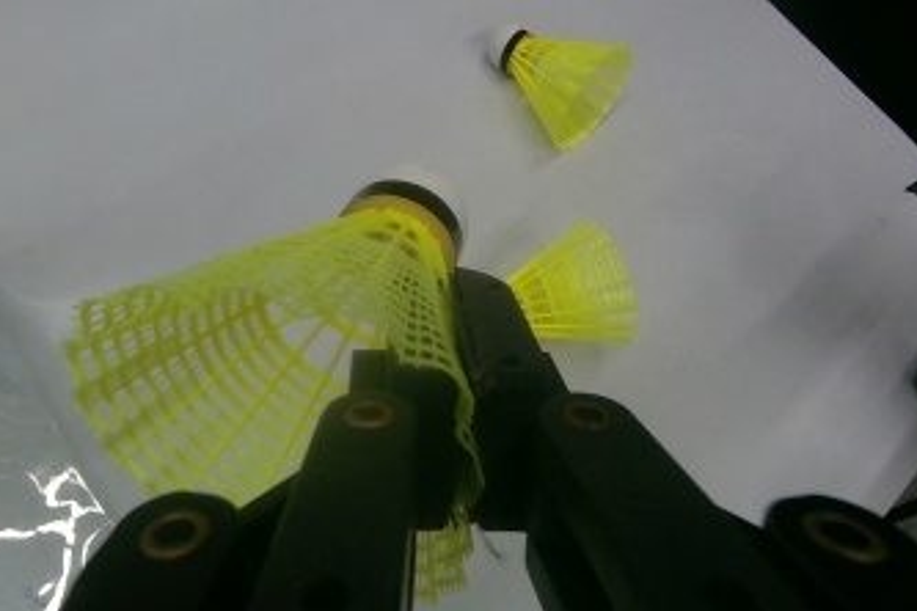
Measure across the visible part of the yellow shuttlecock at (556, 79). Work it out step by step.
True span: about 5.1 cm
Edge pixels: (548, 134), (562, 42)
Span in pixels = sqrt((562 - 548)^2 + (134 - 42)^2) = 93 px
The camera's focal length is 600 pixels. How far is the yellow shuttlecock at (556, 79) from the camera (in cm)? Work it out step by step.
Distance from the camera = focal length * true span / span in pixels = 600 * 5.1 / 93 = 32.9 cm
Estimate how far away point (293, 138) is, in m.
0.33
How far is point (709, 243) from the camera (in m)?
0.36
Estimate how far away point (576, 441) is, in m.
0.07
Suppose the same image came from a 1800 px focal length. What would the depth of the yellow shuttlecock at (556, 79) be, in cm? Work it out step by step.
Distance from the camera = focal length * true span / span in pixels = 1800 * 5.1 / 93 = 98.7 cm
